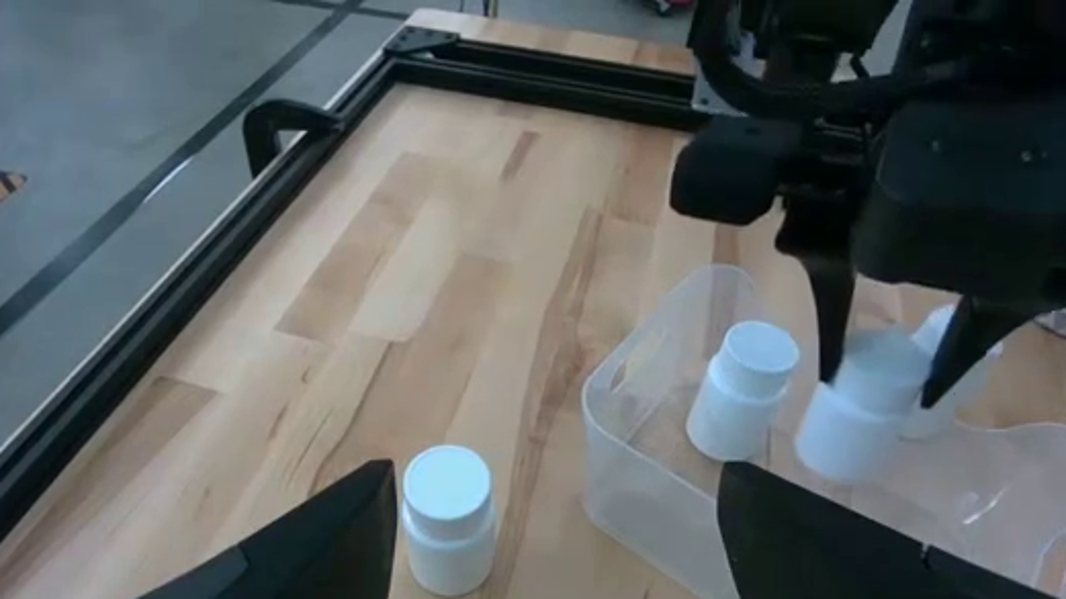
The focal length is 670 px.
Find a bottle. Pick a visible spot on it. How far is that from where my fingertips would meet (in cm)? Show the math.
Where the fingertips would meet: pixel (561, 492), depth: about 11.0 cm
Bottle: pixel (747, 375), depth: about 32.5 cm
Forward = object depth - fingertip depth = 32.5 - 11.0 = 21.5 cm
Right of the fingertips: about 11.1 cm
Down from the fingertips: about -2.0 cm
Total distance = sqrt(forward^2 + right^2 + down^2) = sqrt(21.5^2 + 11.1^2 + (-2.0)^2) = 24.3 cm
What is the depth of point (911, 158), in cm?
18.2
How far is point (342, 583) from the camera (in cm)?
7.9
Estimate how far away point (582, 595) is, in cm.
32.4
